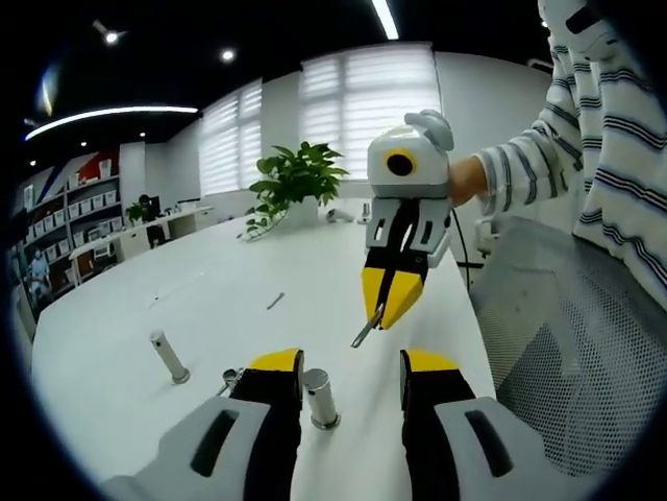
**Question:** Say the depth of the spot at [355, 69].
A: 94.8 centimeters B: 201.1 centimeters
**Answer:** B

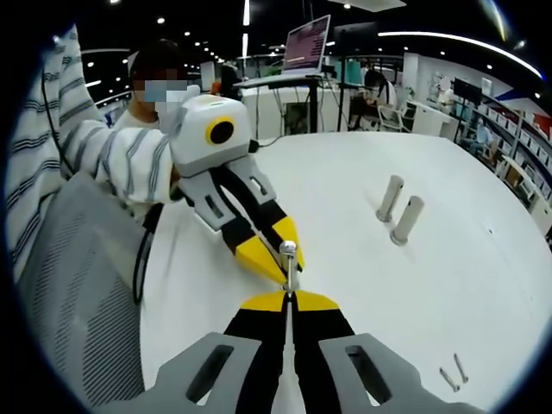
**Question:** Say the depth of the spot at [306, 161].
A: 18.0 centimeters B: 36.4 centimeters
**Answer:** B

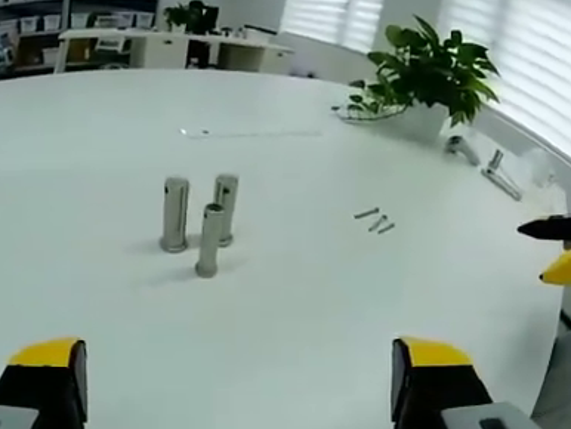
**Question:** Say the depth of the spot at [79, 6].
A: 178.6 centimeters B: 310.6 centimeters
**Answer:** B

